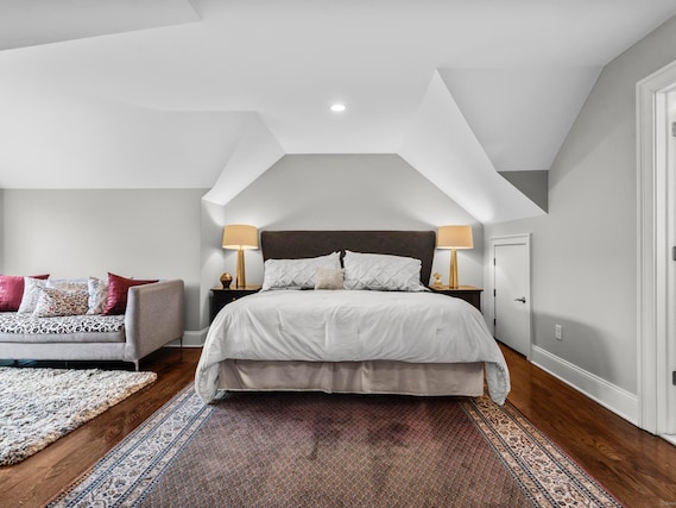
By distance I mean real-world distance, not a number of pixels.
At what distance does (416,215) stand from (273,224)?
173cm

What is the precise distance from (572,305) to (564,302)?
88mm

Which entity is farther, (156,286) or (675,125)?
(156,286)

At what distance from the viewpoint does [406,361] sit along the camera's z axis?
2.23 m

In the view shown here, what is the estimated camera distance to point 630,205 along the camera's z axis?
198 cm

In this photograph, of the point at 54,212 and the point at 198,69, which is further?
the point at 54,212

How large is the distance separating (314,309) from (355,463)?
95 cm

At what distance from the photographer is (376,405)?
7.38ft

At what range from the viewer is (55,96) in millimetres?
2672

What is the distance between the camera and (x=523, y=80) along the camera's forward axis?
7.63 feet

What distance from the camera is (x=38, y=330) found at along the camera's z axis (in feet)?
9.51

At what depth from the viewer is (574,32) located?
1.89m

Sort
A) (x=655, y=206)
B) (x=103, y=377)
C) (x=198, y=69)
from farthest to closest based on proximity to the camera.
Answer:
(x=103, y=377) → (x=198, y=69) → (x=655, y=206)

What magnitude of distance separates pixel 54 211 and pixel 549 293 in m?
5.26

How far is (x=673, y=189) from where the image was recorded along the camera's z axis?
180 centimetres

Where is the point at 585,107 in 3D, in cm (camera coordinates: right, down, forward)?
(177, -105, 239)

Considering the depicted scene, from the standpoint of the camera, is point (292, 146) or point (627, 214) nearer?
point (627, 214)

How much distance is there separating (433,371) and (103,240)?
3.82 meters

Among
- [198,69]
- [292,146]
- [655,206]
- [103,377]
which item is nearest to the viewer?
[655,206]

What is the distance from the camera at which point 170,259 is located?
381 centimetres

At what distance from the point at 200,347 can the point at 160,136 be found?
2197 mm

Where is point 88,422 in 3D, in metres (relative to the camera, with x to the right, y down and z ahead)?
(-1.50, 1.01, 2.05)

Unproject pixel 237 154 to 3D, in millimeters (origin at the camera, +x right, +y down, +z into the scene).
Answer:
(-998, -989, 3359)
